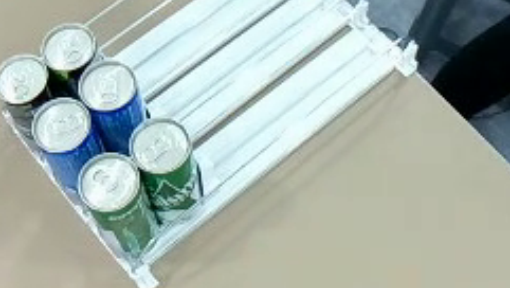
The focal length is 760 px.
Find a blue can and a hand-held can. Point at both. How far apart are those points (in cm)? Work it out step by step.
Blue can: at (62, 128), depth ~ 62.2 cm
Hand-held can: at (111, 181), depth ~ 60.3 cm
Gap across the image ~ 6.5 cm
Depth gap = 62.2 - 60.3 = 1.9 cm
Total distance = sqrt(gap across the image**2 + depth gap**2) = sqrt(6.5**2 + 1.9**2) = 6.8 cm
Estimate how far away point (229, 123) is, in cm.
78.8
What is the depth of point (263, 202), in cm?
75.2
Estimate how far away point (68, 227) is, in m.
0.73
